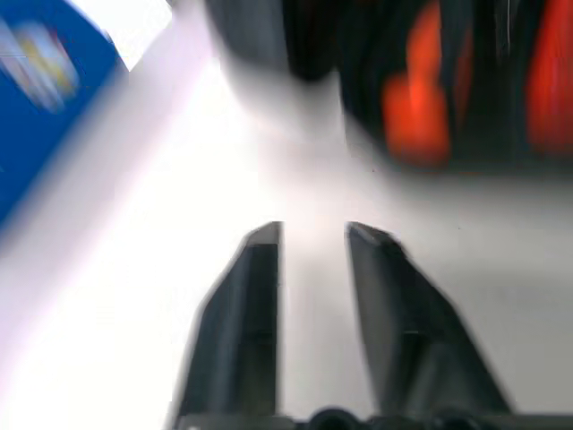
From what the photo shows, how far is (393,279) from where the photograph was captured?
2.83 inches

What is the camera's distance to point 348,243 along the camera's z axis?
0.325ft

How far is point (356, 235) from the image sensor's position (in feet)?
0.308

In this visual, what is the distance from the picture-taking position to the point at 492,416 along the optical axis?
57 millimetres

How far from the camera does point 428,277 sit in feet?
0.255
